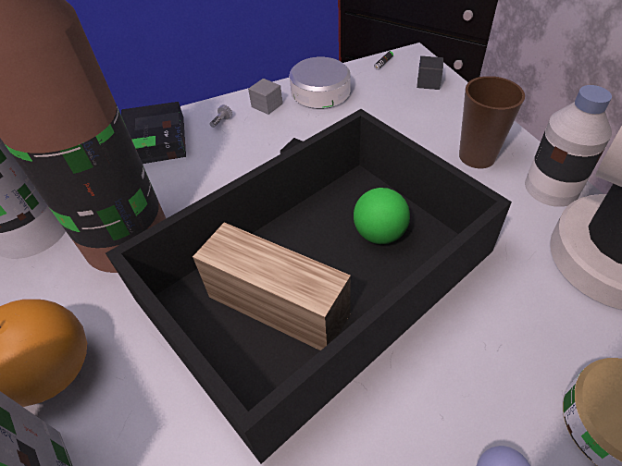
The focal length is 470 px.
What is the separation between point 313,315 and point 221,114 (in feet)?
1.19

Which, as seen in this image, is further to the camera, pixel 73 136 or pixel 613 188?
pixel 613 188

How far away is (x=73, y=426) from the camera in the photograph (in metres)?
0.39

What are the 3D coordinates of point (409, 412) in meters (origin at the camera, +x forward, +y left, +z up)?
(0.378, -0.081, -0.147)

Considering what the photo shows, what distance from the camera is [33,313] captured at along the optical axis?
14.86 inches

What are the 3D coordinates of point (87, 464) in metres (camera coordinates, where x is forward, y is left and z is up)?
(0.373, 0.169, -0.176)

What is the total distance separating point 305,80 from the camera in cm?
63.8

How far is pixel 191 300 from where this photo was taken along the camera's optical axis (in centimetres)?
45.9

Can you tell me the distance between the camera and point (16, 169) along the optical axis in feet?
1.50

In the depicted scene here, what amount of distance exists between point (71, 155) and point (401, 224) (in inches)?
11.29

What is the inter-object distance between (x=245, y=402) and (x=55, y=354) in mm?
148

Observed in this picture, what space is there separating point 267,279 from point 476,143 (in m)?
0.30

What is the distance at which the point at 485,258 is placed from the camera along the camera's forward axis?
47.3cm

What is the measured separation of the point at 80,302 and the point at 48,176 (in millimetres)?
138

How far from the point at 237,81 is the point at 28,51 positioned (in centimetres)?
76.5

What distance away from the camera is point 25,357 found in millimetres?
359

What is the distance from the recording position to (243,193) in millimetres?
465

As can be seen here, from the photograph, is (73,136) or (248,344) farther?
(248,344)

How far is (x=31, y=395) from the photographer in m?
0.37

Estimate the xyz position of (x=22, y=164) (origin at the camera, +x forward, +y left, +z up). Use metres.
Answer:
(0.389, 0.225, 0.054)
